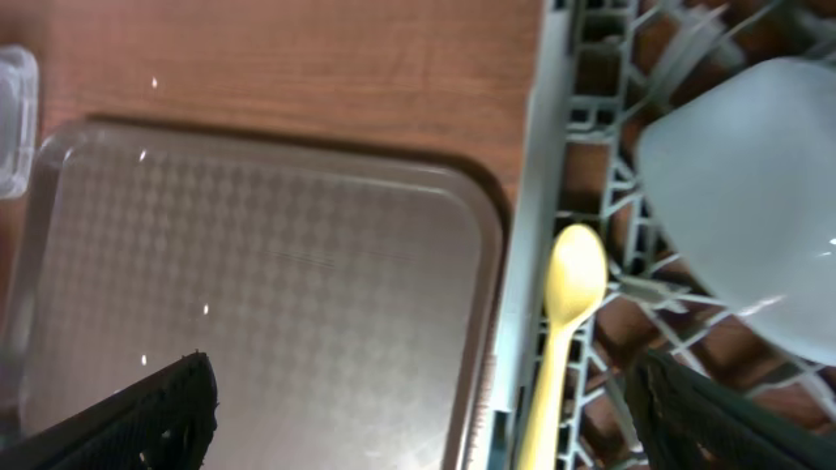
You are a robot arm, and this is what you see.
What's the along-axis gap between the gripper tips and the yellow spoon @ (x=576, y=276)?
122 millimetres more.
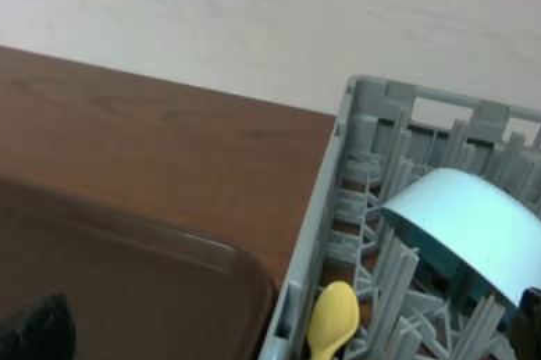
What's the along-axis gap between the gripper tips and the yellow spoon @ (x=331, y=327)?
139 millimetres more.
